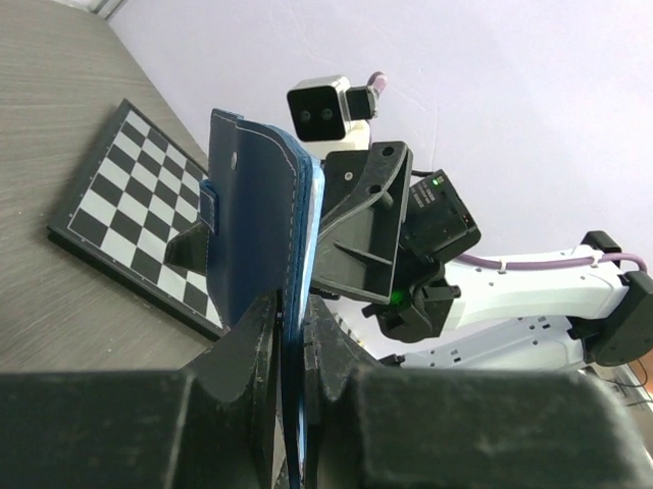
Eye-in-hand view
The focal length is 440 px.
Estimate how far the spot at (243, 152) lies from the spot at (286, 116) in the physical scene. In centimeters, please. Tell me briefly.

Around 64.0 cm, point to point.

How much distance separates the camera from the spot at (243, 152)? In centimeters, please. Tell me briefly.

Approximately 17.1 cm.

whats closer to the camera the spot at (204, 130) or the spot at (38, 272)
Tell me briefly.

The nearer one is the spot at (38, 272).

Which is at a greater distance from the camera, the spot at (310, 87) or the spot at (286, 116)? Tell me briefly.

the spot at (286, 116)

